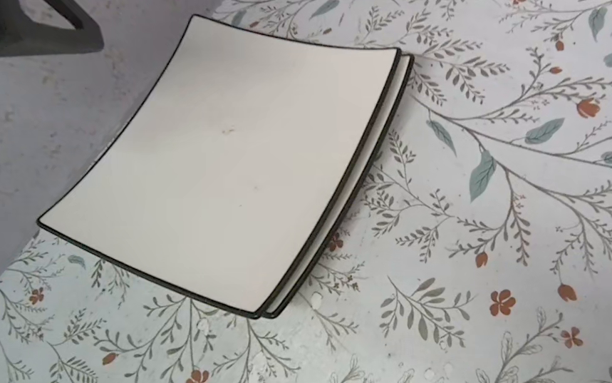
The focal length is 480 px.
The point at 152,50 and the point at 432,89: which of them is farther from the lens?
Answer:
the point at 152,50
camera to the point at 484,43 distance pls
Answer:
387 mm
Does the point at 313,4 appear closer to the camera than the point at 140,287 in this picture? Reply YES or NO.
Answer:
NO
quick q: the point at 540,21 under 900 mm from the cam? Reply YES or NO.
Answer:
YES
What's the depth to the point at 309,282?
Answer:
337 mm
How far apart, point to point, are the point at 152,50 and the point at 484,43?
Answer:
385 mm
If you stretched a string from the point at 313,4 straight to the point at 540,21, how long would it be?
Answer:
220 mm
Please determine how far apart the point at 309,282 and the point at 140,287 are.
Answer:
141 mm
